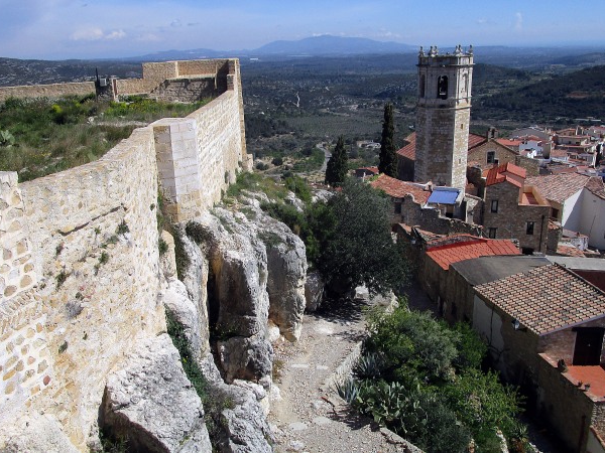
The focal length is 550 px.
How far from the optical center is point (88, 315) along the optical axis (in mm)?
6319

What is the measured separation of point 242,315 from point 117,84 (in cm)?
1047

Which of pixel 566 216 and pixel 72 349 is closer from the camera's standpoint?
pixel 72 349

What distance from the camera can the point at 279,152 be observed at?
251 ft

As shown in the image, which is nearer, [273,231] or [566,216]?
[273,231]

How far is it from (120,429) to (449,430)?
7.63 metres

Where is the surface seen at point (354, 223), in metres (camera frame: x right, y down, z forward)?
(1.65, -0.08, 17.50)

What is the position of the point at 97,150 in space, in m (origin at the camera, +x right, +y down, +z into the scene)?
(-3.64, -1.35, 9.52)

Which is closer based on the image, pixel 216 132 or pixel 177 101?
pixel 216 132

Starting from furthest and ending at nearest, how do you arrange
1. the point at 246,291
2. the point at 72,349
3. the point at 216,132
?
1. the point at 216,132
2. the point at 246,291
3. the point at 72,349

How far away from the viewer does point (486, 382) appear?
552 inches

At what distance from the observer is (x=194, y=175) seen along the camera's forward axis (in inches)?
405

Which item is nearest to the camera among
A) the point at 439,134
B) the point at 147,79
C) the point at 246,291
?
the point at 246,291

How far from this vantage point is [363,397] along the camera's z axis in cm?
1221

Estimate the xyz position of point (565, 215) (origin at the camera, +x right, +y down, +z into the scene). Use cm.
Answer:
(1394, -56, 2968)

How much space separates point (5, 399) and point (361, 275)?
12.8 meters

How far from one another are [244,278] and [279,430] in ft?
10.2

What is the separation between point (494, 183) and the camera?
24.3 metres

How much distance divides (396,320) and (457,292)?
15.7 feet

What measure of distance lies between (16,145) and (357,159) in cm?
5874

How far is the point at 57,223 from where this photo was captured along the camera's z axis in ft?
18.8

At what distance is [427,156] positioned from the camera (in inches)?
1103

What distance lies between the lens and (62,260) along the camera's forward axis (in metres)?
5.83
